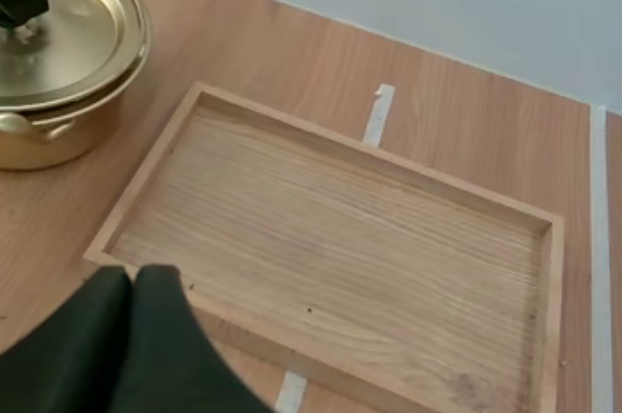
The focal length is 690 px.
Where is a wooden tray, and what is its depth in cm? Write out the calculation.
Pixel: (401, 285)
Endpoints: (138, 172), (558, 351)
Apparent size = √((558 − 138)² + (351 − 172)²) = 457 px
Real size ≈ 25.8 cm
Distance from the camera = focal length × real size ÷ apparent size = 690 × 25.8 ÷ 457 = 39.0 cm
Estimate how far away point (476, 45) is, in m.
0.556
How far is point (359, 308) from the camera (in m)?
0.396
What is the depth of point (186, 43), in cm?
55.0
